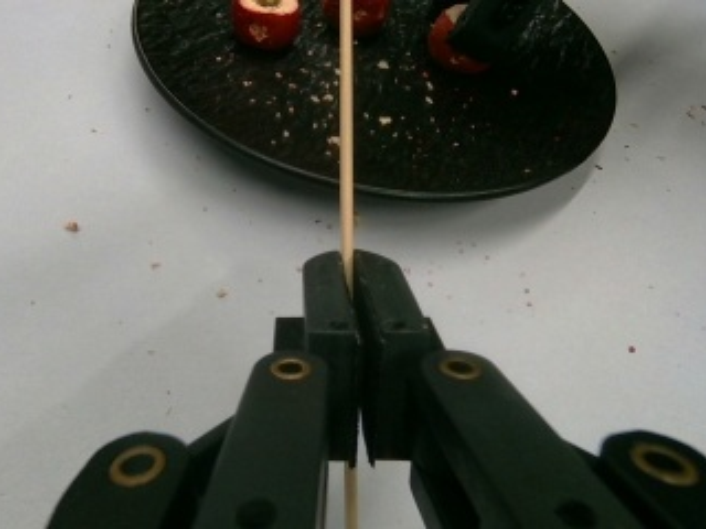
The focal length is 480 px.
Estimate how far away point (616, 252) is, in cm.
17.9
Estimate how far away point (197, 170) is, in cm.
18.0
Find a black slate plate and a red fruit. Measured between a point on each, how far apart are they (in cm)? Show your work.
Black slate plate: pixel (464, 137), depth ≈ 18.9 cm
Red fruit: pixel (254, 25), depth ≈ 19.8 cm
Difference in the image plane ≈ 9.7 cm
Depth difference = 19.8 - 18.9 = 0.9 cm
Distance = √(difference in the image plane² + depth difference²) = √(9.7² + 0.9²) = 9.7 cm
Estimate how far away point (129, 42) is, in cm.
21.9
